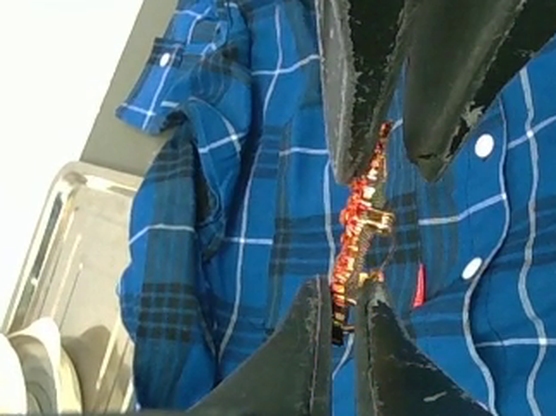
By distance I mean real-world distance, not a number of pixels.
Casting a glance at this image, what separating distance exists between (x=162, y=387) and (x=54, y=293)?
10.89 inches

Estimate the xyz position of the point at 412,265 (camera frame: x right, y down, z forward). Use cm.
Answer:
(7.5, 3.2, 37.1)

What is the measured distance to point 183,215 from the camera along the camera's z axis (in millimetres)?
475

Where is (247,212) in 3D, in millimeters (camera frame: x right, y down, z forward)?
(-21, 3, 477)

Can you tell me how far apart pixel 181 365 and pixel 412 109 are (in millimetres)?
326

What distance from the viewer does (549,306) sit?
0.282 meters

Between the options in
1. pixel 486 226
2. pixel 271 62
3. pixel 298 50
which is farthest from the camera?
pixel 271 62

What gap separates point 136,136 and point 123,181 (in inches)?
1.77

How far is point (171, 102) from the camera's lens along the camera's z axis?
53.9 cm

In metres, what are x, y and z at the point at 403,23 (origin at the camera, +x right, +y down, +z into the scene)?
(0.020, -0.029, 0.104)

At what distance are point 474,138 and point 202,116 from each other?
202 mm

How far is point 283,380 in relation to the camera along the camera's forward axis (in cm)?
9.0

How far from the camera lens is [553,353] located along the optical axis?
0.939 ft

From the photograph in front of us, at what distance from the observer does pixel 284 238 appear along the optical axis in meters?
0.446

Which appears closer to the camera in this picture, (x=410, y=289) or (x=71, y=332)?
(x=410, y=289)

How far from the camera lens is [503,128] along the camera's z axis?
1.150ft

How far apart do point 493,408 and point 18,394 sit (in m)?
0.391

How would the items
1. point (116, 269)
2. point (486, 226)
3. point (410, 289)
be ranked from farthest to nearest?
point (116, 269), point (410, 289), point (486, 226)

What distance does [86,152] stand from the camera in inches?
26.68

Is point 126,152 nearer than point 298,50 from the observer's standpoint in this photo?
No

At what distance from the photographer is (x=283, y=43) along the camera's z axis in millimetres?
494

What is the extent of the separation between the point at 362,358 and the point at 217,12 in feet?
1.631

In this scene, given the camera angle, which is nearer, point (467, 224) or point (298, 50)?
point (467, 224)
